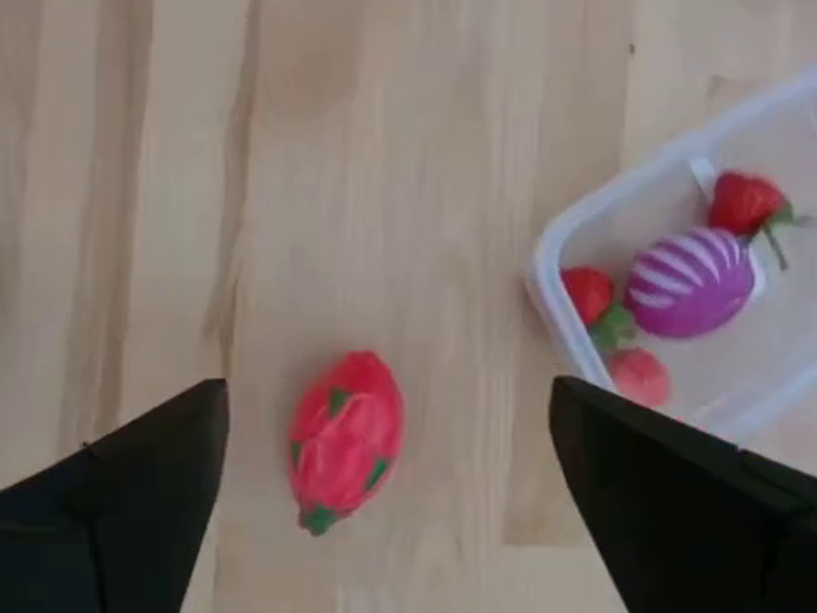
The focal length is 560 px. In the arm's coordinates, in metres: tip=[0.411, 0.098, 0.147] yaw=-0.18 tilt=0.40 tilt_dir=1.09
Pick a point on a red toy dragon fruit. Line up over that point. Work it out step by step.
Red toy dragon fruit: at (349, 417)
Going straight down, the gripper lands at: (316, 351)
Gap right in the picture ~ 0.009 m
Gap up in the picture ~ -0.024 m
Picture right, in the arm's axes = (cos(yaw), sin(yaw)) = (cos(-0.18), sin(-0.18)) = (0.984, -0.179)
Picture up, in the arm's axes = (-sin(yaw), cos(yaw)) = (0.179, 0.984)
Move = gap right * picture right + gap up * picture up = 0.009 * (0.984, -0.179) + (-0.024) * (0.179, 0.984) = (0.005, -0.025) m
Goal = tip + move = (0.411, 0.098) + (0.005, -0.025) = (0.416, 0.073) m
Length of the move = sqrt(0.005**2 + (-0.025)**2) = 0.025 m
Already lined up (within 0.02 m)? 0.025 >= 0.02, so no
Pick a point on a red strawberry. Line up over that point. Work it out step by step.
Red strawberry: at (591, 287)
Going straight down, the gripper lands at: (316, 351)
Gap right in the picture ~ 0.122 m
Gap up in the picture ~ 0.029 m
Picture right, in the arm's axes = (cos(yaw), sin(yaw)) = (cos(-0.18), sin(-0.18)) = (0.984, -0.179)
Picture up, in the arm's axes = (-sin(yaw), cos(yaw)) = (0.179, 0.984)
Move = gap right * picture right + gap up * picture up = 0.122 * (0.984, -0.179) + 0.029 * (0.179, 0.984) = (0.125, 0.007) m
Goal = tip + move = (0.411, 0.098) + (0.125, 0.007) = (0.536, 0.105) m
Length of the move = sqrt(0.125**2 + 0.007**2) = 0.125 m
Already lined up (within 0.02 m)? 0.125 >= 0.02, so no
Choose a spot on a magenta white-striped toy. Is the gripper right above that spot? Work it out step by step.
Magenta white-striped toy: at (690, 278)
Going straight down, the gripper lands at: (316, 351)
Gap right in the picture ~ 0.161 m
Gap up in the picture ~ 0.032 m
Picture right, in the arm's axes = (cos(yaw), sin(yaw)) = (cos(-0.18), sin(-0.18)) = (0.984, -0.179)
Picture up, in the arm's axes = (-sin(yaw), cos(yaw)) = (0.179, 0.984)
Move = gap right * picture right + gap up * picture up = 0.161 * (0.984, -0.179) + 0.032 * (0.179, 0.984) = (0.164, 0.003) m
Goal = tip + move = (0.411, 0.098) + (0.164, 0.003) = (0.575, 0.101) m
Length of the move = sqrt(0.164**2 + 0.003**2) = 0.164 m
Lined up (within 0.02 m)? 0.164 >= 0.02, so no
